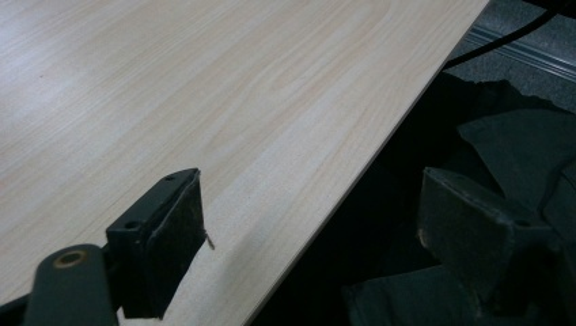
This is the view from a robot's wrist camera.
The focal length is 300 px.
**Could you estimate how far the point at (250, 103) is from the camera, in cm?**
16.3

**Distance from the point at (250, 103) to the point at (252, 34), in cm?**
5.7

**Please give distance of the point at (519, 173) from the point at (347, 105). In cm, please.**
18.4

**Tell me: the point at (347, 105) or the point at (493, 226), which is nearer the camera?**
point at (493, 226)

